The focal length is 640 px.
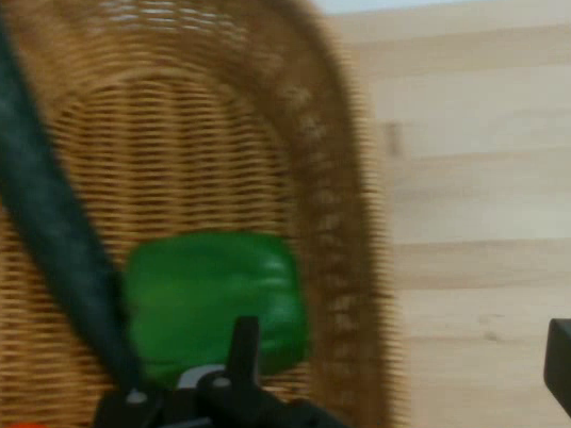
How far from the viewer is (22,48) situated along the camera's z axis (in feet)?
1.175

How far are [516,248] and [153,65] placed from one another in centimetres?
22.8

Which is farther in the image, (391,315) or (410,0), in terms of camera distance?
(410,0)

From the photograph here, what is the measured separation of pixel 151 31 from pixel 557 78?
227mm

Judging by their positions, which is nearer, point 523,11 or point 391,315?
point 391,315

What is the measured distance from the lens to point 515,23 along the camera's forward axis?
14.31 inches

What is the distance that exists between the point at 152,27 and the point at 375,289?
0.206 metres

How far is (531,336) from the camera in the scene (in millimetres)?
322

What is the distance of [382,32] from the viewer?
0.375 metres

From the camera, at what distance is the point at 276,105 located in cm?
36.4

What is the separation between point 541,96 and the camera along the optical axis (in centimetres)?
35.1

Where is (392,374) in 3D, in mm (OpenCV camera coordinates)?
(42, 63, 253)

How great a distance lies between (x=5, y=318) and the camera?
0.348 meters

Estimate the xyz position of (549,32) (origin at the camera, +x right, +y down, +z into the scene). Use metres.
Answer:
(0.146, -0.100, 0.359)

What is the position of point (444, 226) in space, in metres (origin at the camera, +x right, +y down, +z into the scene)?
(0.085, 0.007, 0.342)

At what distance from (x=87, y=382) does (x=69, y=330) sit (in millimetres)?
29

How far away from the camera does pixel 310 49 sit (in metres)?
0.325

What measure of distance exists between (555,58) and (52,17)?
276mm

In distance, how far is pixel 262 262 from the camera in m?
0.313

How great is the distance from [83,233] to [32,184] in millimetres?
34
